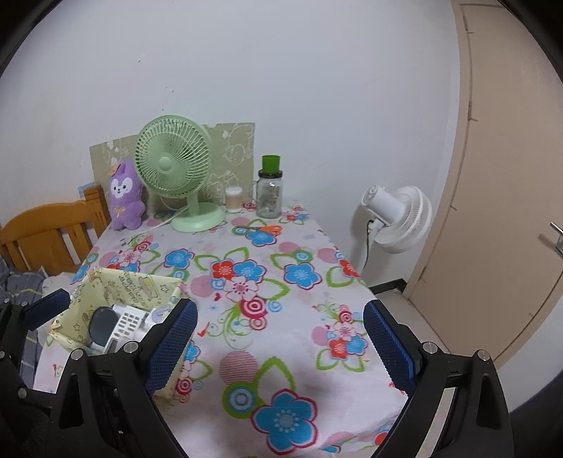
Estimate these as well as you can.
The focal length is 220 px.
Query: Estimate depth: the spot at (x=199, y=267).
1) 141.6 cm
2) 251.7 cm
3) 44.8 cm
4) 79.6 cm
Result: 3
Query: What's the 3D distance the spot at (x=400, y=230) to the spot at (x=434, y=330)?
1) 394.3 cm
2) 92.1 cm
3) 242.8 cm
4) 149.5 cm
Result: 2
Query: How far from the camera would you say the spot at (x=420, y=293) is?
1) 28.4 cm
2) 118.7 cm
3) 58.1 cm
Result: 2
Query: For this image, determine the depth of the spot at (x=400, y=230).
1) 150.7 cm
2) 69.6 cm
Result: 2
Query: Which is nearer to the camera, would you say: the spot at (x=141, y=351) or the spot at (x=174, y=294)?
1) the spot at (x=174, y=294)
2) the spot at (x=141, y=351)
Result: 2
